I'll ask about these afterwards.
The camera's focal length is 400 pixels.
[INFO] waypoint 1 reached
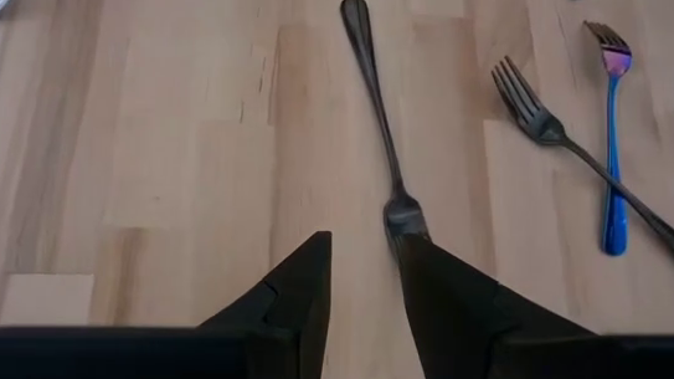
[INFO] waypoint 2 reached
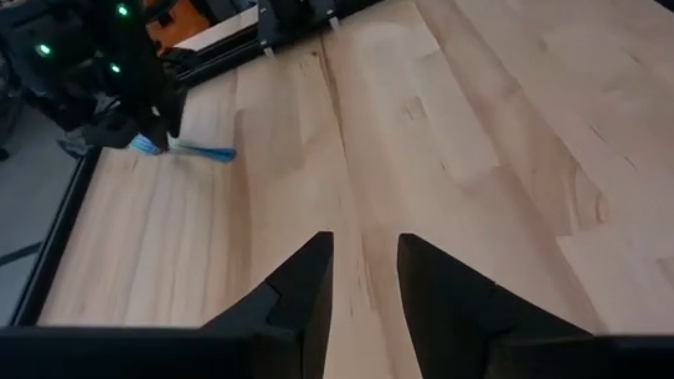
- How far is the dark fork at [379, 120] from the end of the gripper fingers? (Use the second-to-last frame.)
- 16.4 cm.
